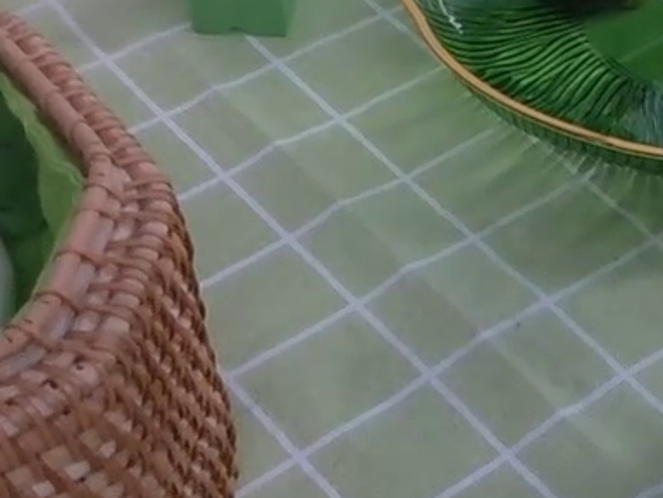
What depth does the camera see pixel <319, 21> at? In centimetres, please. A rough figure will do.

63 cm

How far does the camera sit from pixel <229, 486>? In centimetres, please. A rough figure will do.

45 cm

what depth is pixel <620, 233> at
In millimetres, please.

532 mm

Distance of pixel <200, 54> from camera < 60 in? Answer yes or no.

yes

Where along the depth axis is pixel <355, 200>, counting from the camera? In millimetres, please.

554 mm

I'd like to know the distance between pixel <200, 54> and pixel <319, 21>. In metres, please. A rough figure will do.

0.05 m

